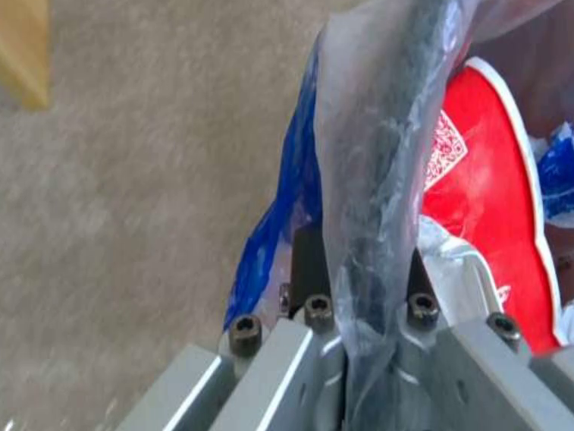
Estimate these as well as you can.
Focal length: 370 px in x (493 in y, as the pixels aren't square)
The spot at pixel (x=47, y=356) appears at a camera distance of 42 centimeters.
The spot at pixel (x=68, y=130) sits 47 centimeters from the camera.
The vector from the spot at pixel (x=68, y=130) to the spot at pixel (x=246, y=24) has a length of 25 centimeters.
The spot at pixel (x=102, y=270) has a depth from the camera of 44 centimeters.
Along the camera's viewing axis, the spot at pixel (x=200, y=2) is 52 centimeters out.
